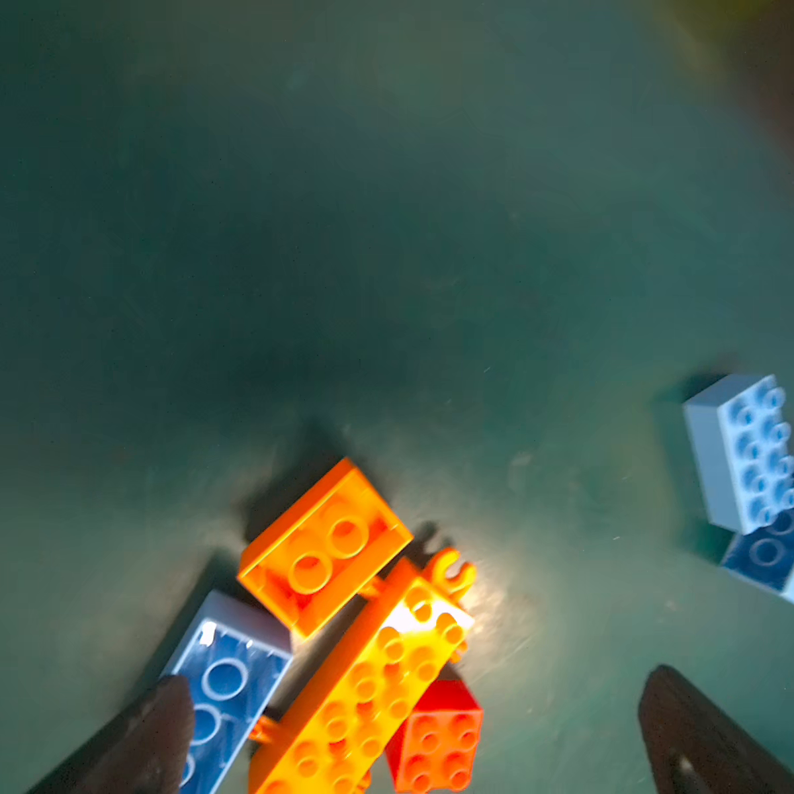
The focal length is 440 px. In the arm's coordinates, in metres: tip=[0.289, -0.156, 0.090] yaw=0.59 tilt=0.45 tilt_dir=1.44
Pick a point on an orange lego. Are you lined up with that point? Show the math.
Orange lego: pixel (329, 544)
Going straight down, the gripper lands at: (349, 571)
Offset right in the picture ≈ -0.007 m
Offset up in the picture ≈ 0.009 m
Picture right, in the arm's axes = (cos(yaw), sin(yaw)) = (cos(0.59), sin(0.59)) = (0.831, 0.556)
Picture up, in the arm's axes = (-sin(yaw), cos(yaw)) = (-0.556, 0.831)
Move = offset right × picture right + offset up × picture up = -0.007 × (0.831, 0.556) + 0.009 × (-0.556, 0.831) = (-0.011, 0.004) m
Target = tip + move = (0.289, -0.156) + (-0.011, 0.004) = (0.278, -0.152) m
Distance to move = √((-0.011)² + 0.004²) = 0.012 m
Lined up (within 0.02 m)? 0.012 < 0.02, so yes
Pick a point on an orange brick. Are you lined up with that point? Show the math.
Orange brick: pixel (431, 751)
Going straight down, the gripper lands at: (349, 571)
Offset right in the picture ≈ 0.031 m
Offset up in the picture ≈ -0.074 m
Picture right, in the arm's axes = (cos(yaw), sin(yaw)) = (cos(0.59), sin(0.59)) = (0.831, 0.556)
Picture up, in the arm's axes = (-sin(yaw), cos(yaw)) = (-0.556, 0.831)
Move = offset right × picture right + offset up × picture up = 0.031 × (0.831, 0.556) + (-0.074) × (-0.556, 0.831) = (0.067, -0.044) m
Target = tip + move = (0.289, -0.156) + (0.067, -0.044) = (0.356, -0.200) m
Distance to move = √(0.067² + (-0.044)²) = 0.080 m
Lined up (within 0.02 m)? 0.080 ≥ 0.02, so no
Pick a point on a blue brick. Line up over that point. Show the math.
Blue brick: pixel (779, 558)
Going straight down, the gripper lands at: (349, 571)
Offset right in the picture ≈ 0.207 m
Offset up in the picture ≈ -0.018 m, ignoring height (the point only appears above the landing spot because of the viewpoint)
Picture right, in the arm's axes = (cos(yaw), sin(yaw)) = (cos(0.59), sin(0.59)) = (0.831, 0.556)
Picture up, in the arm's axes = (-sin(yaw), cos(yaw)) = (-0.556, 0.831)
Move = offset right × picture right + offset up × picture up = 0.207 × (0.831, 0.556) + (-0.018) × (-0.556, 0.831) = (0.182, 0.100) m
Target = tip + move = (0.289, -0.156) + (0.182, 0.100) = (0.471, -0.056) m
Distance to move = √(0.182² + 0.100²) = 0.208 m
Lined up before moving (within 0.02 m)? 0.208 ≥ 0.02, so no
